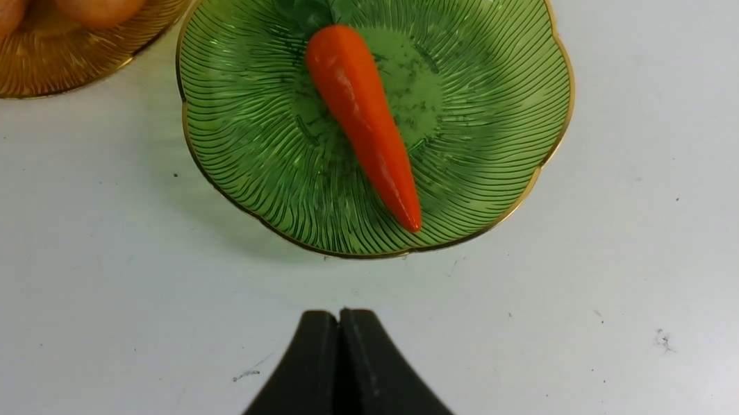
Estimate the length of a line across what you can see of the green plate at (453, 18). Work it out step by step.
Physical span ≈ 23.9 cm
Edge pixels: (182, 95), (573, 95)
Span in the image = 573 - 182 = 391 px
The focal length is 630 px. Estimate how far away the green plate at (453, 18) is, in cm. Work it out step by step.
Depth = focal length * physical span / span in the image = 630 * 23.9 / 391 = 38.5 cm
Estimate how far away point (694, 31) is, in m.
0.45
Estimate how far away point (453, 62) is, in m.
0.42
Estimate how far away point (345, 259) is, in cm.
39.3
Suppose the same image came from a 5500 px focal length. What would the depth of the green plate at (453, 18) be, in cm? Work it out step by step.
Depth = focal length * physical span / span in the image = 5500 * 23.9 / 391 = 336.2 cm
